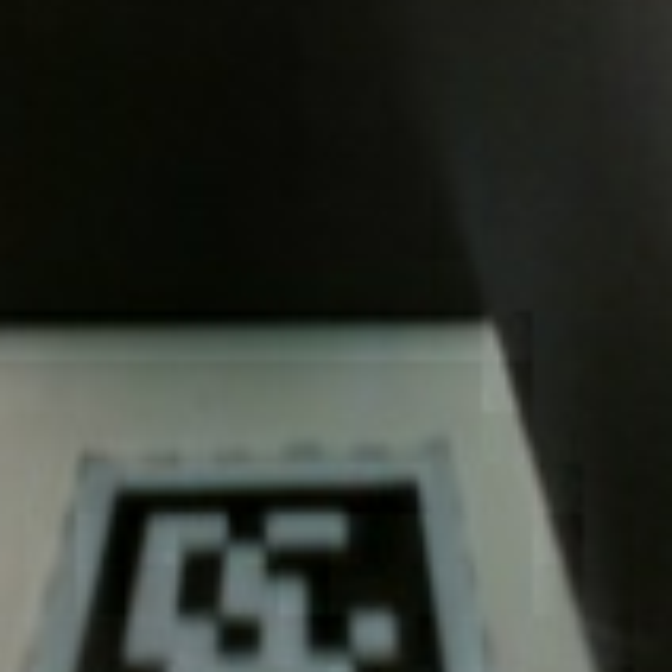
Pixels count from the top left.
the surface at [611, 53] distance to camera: 78 mm
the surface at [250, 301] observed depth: 80 mm
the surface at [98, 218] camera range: 78 mm
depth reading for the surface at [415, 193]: 79 mm
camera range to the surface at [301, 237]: 79 mm
